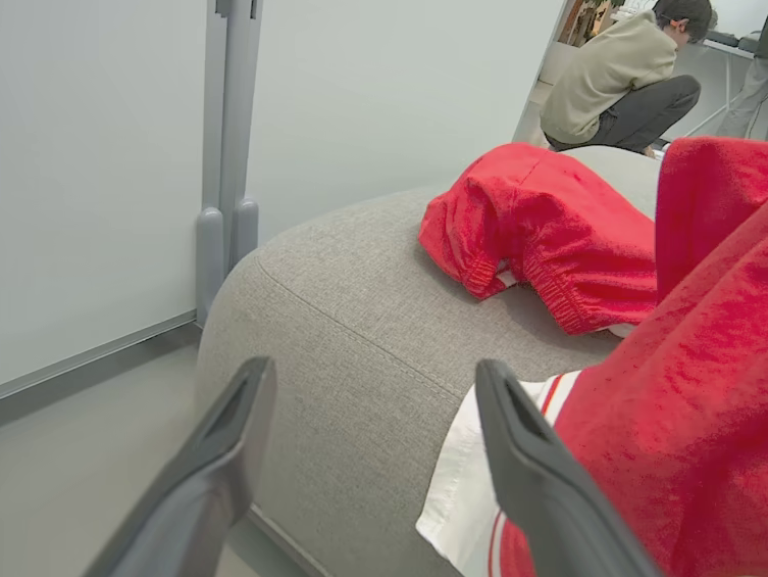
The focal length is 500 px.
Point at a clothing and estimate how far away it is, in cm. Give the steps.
Location: (625, 59)
Opposite edges: (579, 48), (619, 98)
Apparent span = √((619 - 579)² + (98 - 48)²) = 64 px
True span ≈ 25.1 cm
Depth = focal length × true span / apparent span = 500 × 25.1 / 64 = 196.1 cm
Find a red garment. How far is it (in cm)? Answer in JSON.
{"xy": [529, 218], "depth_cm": 32.9}
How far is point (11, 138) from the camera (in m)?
0.436
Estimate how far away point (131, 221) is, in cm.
57.8
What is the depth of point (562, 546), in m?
0.068
